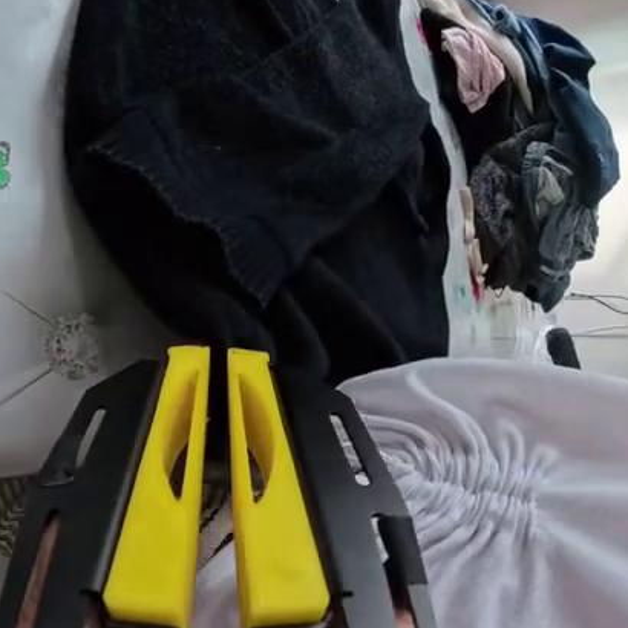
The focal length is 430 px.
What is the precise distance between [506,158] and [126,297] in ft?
4.338

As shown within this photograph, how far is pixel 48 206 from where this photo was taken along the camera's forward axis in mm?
253

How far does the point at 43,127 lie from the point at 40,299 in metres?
0.129

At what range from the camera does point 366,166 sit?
50.3 centimetres

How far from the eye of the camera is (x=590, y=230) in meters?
1.365

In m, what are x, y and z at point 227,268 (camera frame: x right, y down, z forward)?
(-0.064, -0.035, 0.318)

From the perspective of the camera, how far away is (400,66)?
2.318 ft

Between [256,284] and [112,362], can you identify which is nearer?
[112,362]

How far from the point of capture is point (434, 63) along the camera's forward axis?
117.7 cm

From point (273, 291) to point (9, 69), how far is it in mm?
273

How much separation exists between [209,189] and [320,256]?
18.5 cm

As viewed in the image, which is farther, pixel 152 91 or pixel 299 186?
pixel 299 186

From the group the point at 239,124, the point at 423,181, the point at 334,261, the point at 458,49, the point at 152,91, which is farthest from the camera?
the point at 458,49

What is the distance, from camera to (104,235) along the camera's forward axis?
0.275 meters

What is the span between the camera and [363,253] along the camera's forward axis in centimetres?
60.4

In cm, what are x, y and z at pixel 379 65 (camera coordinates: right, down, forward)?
(11.7, -39.4, 63.2)

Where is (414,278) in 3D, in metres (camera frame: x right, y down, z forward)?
(0.175, -0.063, 0.748)

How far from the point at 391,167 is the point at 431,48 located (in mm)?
928

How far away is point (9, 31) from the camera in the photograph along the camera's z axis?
23.0 centimetres

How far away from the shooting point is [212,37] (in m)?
0.386

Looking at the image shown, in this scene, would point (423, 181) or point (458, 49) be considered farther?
point (458, 49)

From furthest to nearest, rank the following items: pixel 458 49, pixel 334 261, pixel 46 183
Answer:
pixel 458 49 > pixel 334 261 > pixel 46 183
